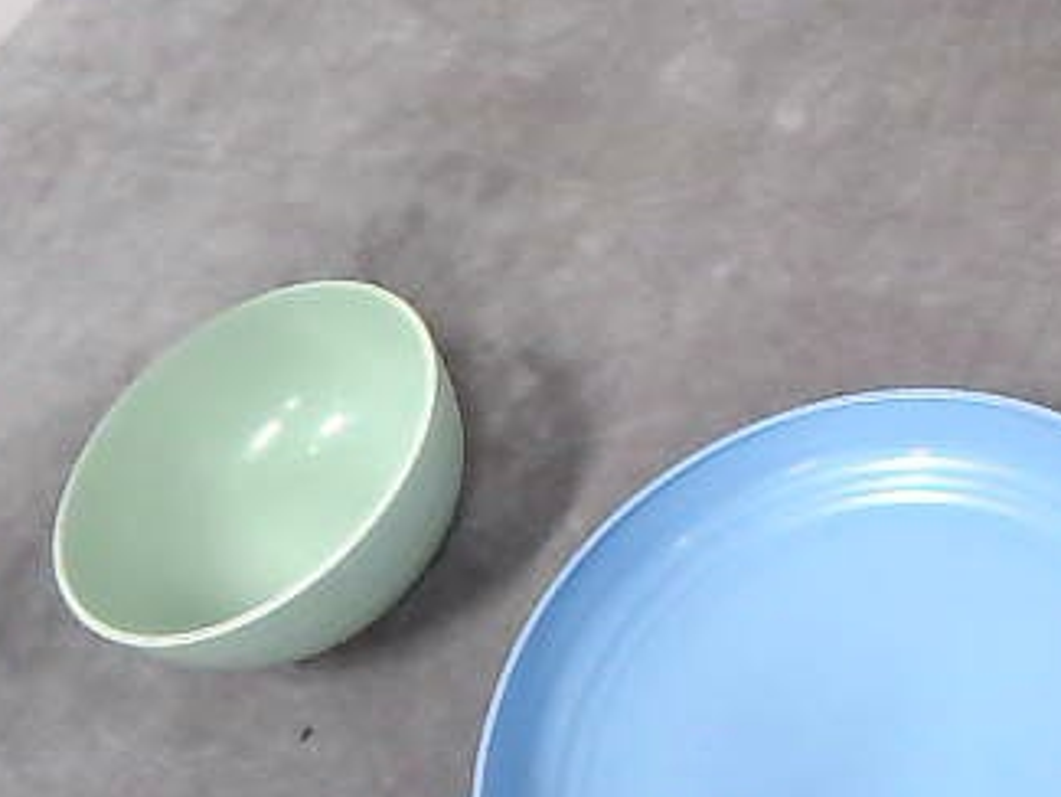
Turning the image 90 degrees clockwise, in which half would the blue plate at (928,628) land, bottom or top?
bottom

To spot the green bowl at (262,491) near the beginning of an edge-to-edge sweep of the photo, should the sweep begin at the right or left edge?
left

